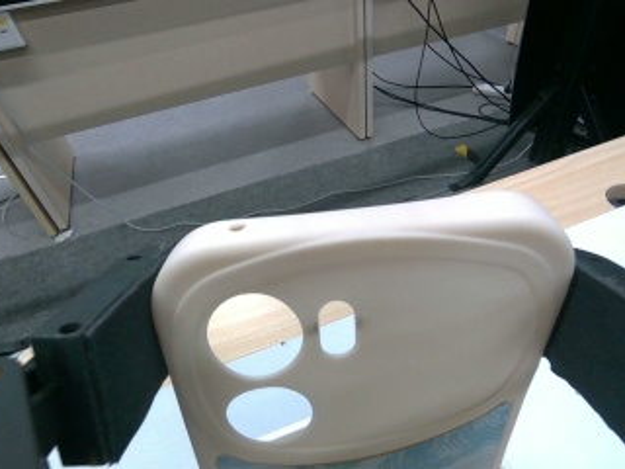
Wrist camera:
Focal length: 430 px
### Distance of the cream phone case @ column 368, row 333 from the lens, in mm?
82 millimetres.

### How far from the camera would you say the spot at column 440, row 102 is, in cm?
190.0 centimetres.

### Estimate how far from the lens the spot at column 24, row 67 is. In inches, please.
47.1 inches.

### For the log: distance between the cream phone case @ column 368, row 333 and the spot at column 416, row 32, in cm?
167.2 centimetres.

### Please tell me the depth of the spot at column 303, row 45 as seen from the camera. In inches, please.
56.4 inches.

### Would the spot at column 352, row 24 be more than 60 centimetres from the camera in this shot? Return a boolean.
True

